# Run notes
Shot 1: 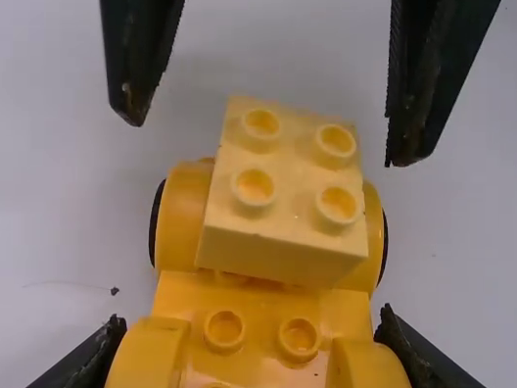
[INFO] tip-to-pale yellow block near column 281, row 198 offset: 0.008m to the right / 0.039m up / 0.000m forward
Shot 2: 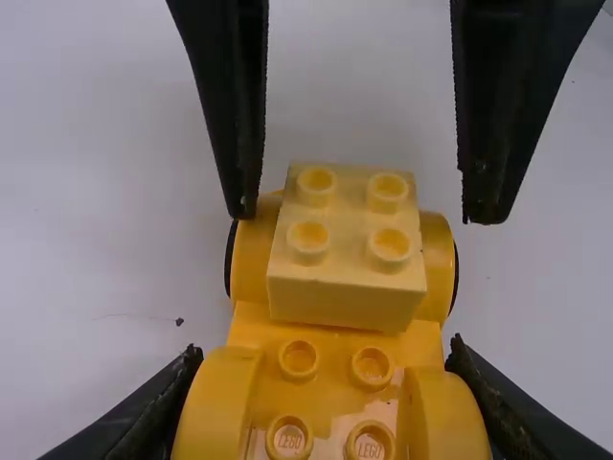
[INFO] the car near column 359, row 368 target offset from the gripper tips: 0.010m to the right / 0.007m up / 0.006m back
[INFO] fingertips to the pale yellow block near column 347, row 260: 0.006m to the right / 0.032m up / 0.001m back
